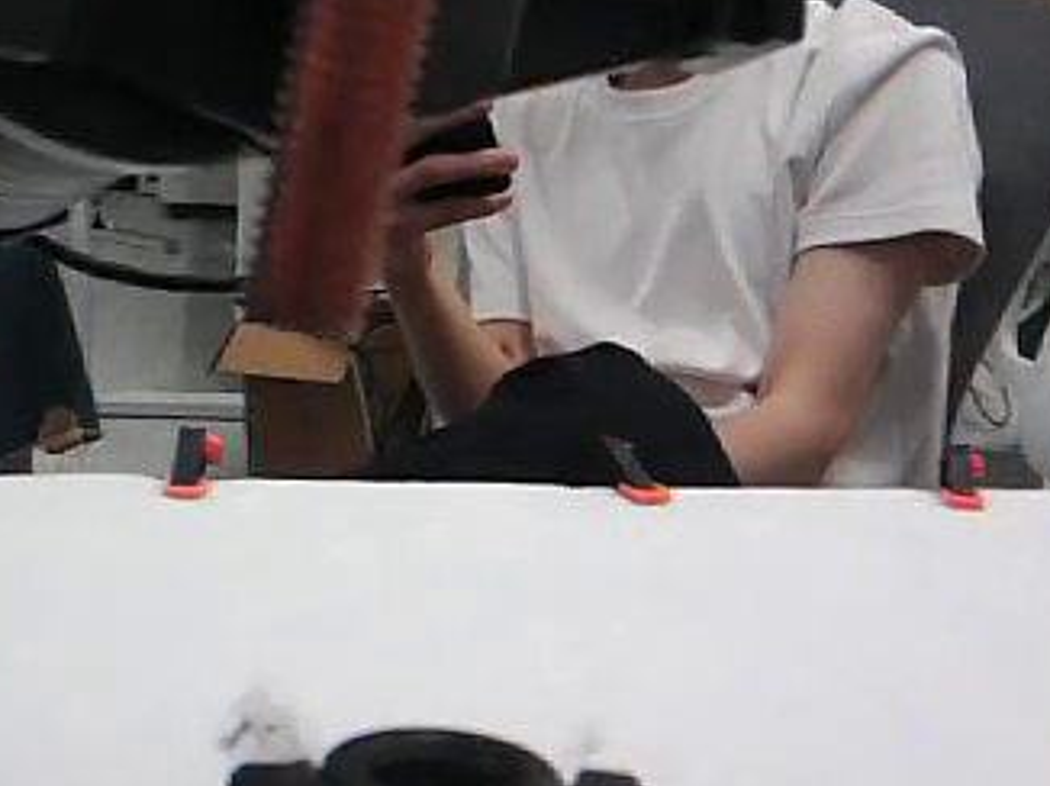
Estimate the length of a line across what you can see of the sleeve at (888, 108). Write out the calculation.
True size: about 12.7 cm
Opposite edges: (888, 33), (888, 236)
Size in pixels = 236 - 33 = 203 px
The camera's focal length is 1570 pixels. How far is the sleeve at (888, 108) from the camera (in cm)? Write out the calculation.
Depth = focal length * true size / size in pixels = 1570 * 12.7 / 203 = 98.2 cm
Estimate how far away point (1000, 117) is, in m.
1.143
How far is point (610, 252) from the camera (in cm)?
103.0
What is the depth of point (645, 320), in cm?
102.1
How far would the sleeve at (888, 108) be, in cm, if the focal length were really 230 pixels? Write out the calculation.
Depth = focal length * true size / size in pixels = 230 * 12.7 / 203 = 14.4 cm
